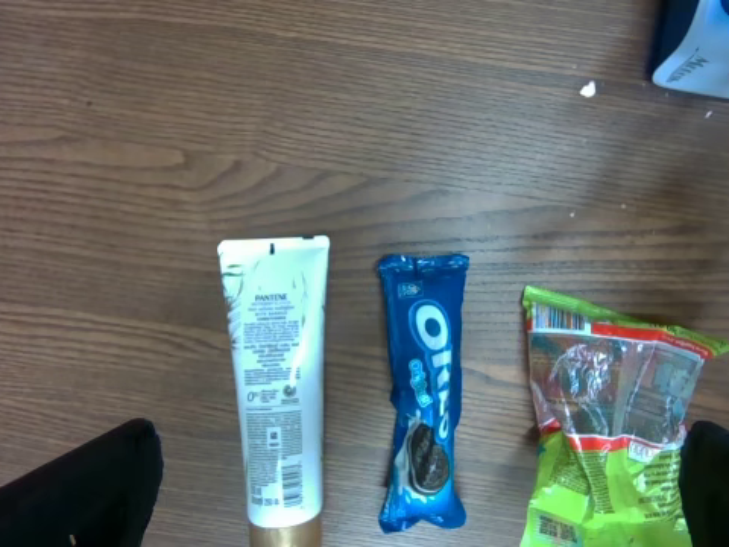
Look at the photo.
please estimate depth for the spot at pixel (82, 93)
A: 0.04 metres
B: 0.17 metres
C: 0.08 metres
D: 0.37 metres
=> D
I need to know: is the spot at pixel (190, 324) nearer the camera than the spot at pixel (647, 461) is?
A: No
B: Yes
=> A
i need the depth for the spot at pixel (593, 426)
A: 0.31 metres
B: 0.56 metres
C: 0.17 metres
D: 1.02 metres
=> A
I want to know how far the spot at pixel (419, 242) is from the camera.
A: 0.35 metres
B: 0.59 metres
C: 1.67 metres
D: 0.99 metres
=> A
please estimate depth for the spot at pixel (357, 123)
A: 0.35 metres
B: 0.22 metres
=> A
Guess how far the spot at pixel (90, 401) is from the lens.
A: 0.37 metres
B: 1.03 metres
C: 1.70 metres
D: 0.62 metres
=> A
